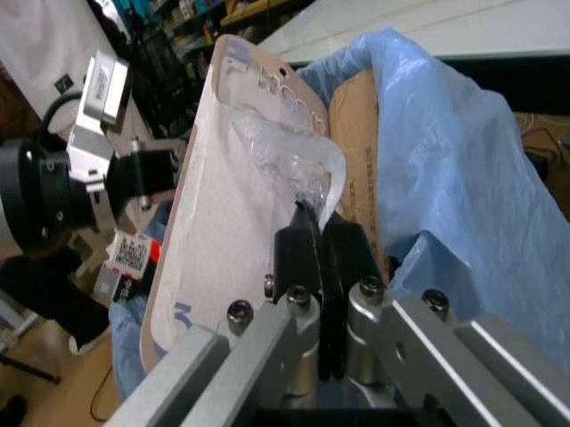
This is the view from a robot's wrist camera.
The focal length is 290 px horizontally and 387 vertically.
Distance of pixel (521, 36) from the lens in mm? Depth: 225 mm.
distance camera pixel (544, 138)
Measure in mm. Roughly 1156 mm.
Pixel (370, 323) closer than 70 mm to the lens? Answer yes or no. No
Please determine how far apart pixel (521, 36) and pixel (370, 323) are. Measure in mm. That's roughly 253 mm.
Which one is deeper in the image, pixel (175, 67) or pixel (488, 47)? It's pixel (175, 67).
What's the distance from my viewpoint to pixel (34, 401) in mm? The camera is 1521 mm from pixel (34, 401).
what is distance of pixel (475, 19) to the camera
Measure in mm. The depth is 278 mm.
